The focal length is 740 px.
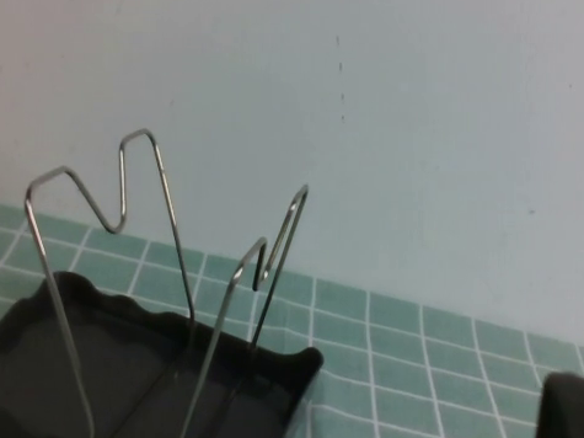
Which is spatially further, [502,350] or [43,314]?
[502,350]

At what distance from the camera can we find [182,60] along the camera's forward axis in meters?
0.571

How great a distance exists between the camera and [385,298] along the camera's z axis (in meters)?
0.655

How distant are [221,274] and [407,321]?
0.533ft

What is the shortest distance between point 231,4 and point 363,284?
0.265 meters

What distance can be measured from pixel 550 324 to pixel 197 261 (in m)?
0.321

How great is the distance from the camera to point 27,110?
0.597 metres

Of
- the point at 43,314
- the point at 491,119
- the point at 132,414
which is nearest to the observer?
the point at 132,414

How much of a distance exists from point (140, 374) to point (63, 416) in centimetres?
6.2

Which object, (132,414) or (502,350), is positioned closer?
(132,414)

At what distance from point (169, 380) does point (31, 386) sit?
8.5cm

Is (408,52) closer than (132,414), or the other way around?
(132,414)

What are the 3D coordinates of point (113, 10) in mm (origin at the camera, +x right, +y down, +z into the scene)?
(-131, -154, 556)

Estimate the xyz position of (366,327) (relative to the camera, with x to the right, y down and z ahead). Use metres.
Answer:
(0.061, 0.089, 0.608)

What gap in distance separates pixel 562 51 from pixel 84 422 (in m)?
0.419

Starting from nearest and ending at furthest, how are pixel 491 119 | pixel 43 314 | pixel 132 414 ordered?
pixel 132 414 → pixel 43 314 → pixel 491 119

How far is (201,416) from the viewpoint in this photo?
0.469 meters

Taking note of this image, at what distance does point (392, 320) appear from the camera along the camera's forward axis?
2.058 feet

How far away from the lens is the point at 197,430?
45.9cm

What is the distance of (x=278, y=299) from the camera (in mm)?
611

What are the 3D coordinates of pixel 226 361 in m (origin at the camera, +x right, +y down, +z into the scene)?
(-0.045, 0.099, 0.517)

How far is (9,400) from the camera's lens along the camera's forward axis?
0.440 m

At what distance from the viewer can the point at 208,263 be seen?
0.631 metres
